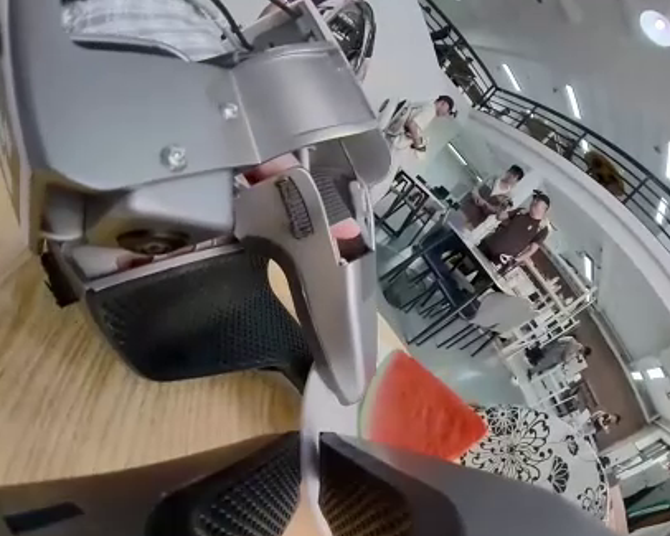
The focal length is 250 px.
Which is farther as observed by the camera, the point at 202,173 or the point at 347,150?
the point at 347,150

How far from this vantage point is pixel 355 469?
0.057 metres

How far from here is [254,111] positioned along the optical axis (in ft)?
0.272

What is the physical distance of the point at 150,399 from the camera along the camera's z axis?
84 mm

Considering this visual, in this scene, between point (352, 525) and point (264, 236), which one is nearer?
point (352, 525)

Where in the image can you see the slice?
[424, 409]

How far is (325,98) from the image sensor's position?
0.299 feet

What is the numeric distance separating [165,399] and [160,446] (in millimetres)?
21

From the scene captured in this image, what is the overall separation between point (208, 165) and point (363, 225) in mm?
75

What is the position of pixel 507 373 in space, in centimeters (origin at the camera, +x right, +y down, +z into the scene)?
(234.5, 131.1, 282.9)

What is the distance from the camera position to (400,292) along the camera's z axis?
193.0cm

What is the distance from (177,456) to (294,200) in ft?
0.400

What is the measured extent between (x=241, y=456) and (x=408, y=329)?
1859 mm

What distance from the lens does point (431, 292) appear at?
198.1 centimetres

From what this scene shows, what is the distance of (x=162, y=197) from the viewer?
0.061 m

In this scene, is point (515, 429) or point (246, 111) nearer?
point (246, 111)

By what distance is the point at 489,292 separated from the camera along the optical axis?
1.439 metres

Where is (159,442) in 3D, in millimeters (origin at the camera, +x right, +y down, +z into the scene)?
(-74, 71, 74)
